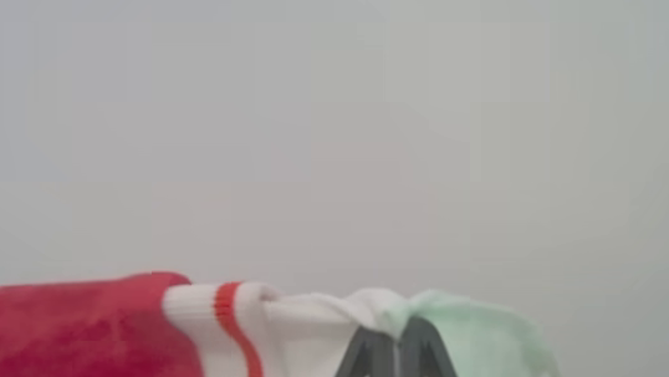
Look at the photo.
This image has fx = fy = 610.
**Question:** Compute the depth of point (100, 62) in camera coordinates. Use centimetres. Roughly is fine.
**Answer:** roughly 34 centimetres

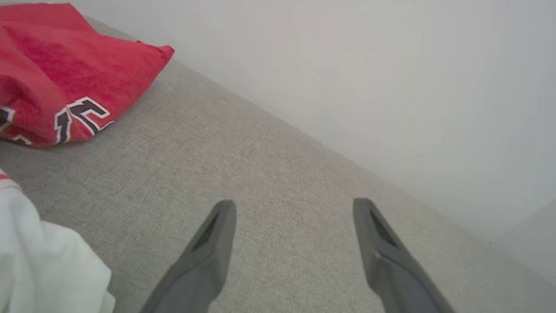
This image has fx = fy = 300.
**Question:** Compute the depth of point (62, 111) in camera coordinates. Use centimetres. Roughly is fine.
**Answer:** roughly 19 centimetres

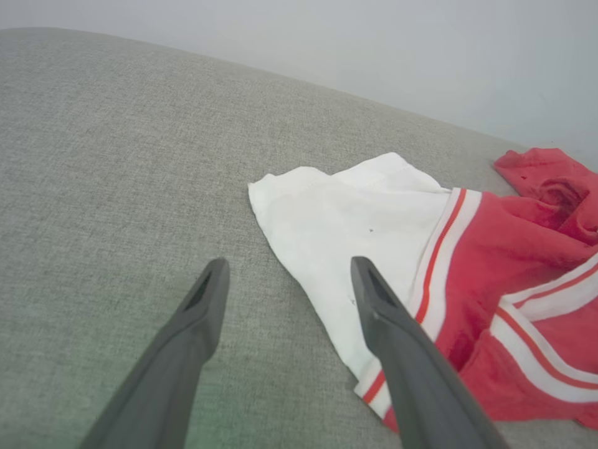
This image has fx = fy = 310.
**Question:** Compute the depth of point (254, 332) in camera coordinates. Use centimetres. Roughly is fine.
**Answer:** roughly 14 centimetres

